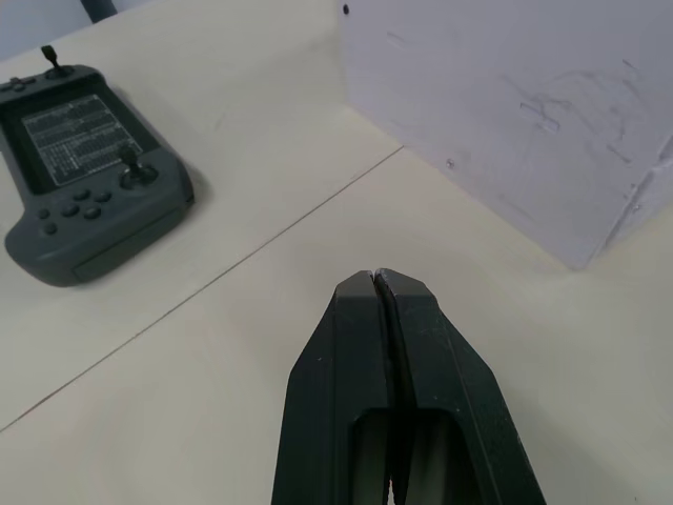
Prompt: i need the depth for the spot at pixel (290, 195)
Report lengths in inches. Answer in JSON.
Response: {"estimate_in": 9.9}

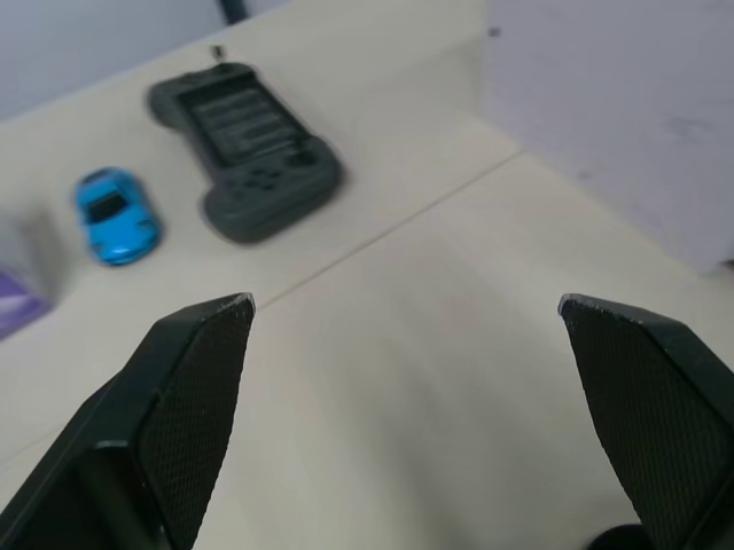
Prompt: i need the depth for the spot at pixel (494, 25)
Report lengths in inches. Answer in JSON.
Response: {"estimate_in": 10.8}

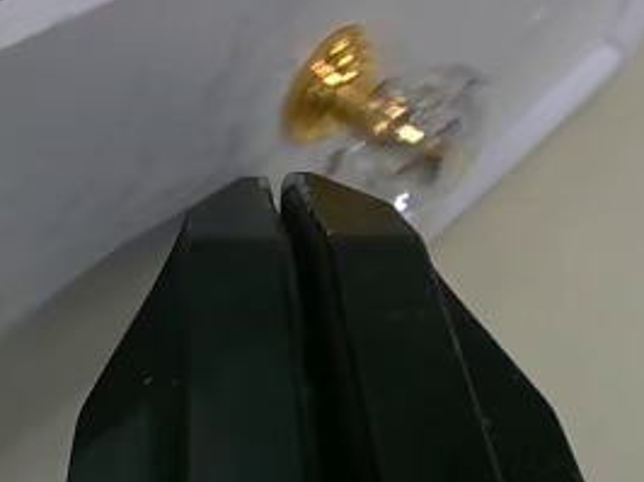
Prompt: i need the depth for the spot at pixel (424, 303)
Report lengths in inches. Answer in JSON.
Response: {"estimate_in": 2.9}

